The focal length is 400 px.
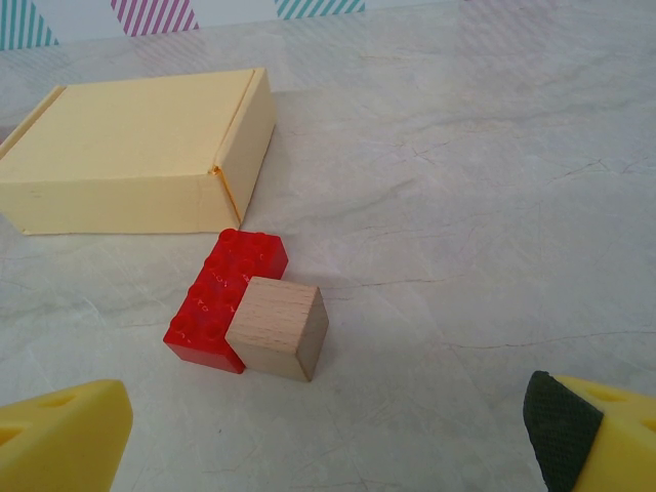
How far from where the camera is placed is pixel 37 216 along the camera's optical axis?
0.240 metres

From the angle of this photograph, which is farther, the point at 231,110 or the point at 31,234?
the point at 31,234

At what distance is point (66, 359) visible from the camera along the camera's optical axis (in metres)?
0.192

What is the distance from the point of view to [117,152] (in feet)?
0.729

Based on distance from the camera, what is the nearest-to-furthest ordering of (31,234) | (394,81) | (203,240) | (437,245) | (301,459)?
(301,459)
(437,245)
(203,240)
(31,234)
(394,81)

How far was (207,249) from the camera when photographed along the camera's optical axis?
22.3cm

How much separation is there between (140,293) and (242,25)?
32.2 cm

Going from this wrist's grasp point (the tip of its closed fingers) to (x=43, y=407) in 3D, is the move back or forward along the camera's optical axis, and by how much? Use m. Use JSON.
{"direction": "back", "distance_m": 0.018}

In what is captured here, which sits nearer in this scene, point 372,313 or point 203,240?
point 372,313

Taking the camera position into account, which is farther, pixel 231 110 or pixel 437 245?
pixel 231 110

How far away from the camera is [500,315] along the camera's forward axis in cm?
17.3

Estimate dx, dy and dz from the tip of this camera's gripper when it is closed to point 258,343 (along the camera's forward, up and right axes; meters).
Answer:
(0.056, -0.001, -0.025)

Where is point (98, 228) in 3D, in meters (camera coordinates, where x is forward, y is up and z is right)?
(0.240, 0.012, -0.134)

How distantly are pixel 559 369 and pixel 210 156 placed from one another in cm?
18.4

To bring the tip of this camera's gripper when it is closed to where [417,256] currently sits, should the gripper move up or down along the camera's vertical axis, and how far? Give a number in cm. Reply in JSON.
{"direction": "up", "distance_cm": 3.0}

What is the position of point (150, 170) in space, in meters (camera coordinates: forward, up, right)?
(0.206, 0.040, -0.089)

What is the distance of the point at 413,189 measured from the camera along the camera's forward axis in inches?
8.98

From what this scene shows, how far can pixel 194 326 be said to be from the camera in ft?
0.551

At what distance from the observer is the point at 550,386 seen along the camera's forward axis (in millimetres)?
84

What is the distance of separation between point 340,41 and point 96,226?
10.04 inches

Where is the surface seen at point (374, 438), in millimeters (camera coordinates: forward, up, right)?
(150, -71, 19)

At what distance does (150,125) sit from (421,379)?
0.202 meters

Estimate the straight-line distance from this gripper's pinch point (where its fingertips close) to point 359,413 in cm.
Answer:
7.1

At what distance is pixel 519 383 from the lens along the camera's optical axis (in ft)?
0.506

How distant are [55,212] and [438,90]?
0.260 meters

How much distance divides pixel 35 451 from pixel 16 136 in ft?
0.840

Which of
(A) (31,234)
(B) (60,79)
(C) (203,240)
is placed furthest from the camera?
(B) (60,79)
